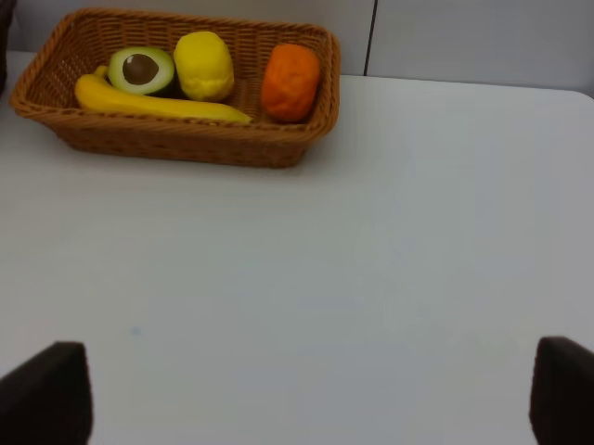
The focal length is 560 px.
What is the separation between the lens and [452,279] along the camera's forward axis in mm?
474

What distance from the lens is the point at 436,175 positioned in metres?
0.564

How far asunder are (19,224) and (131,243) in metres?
0.100

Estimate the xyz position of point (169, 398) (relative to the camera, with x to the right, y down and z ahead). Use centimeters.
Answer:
(-8.8, 12.0, 39.1)

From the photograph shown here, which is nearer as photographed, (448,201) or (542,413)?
(542,413)

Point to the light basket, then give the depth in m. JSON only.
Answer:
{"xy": [176, 143], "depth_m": 0.523}

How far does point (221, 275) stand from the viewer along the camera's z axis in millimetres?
465

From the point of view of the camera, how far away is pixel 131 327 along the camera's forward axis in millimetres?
428

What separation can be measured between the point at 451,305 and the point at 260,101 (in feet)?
0.983

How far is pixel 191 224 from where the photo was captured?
0.503m

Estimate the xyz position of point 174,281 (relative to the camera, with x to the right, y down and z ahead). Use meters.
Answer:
(-0.101, 0.046, 0.460)

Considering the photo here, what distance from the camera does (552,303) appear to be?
46.1 cm

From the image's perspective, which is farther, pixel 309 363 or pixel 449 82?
pixel 449 82

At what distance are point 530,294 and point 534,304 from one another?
0.034 feet

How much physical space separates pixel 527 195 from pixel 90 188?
419mm

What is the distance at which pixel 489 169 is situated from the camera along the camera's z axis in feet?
1.883

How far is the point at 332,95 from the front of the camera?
0.530 metres

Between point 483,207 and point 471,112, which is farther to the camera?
point 471,112
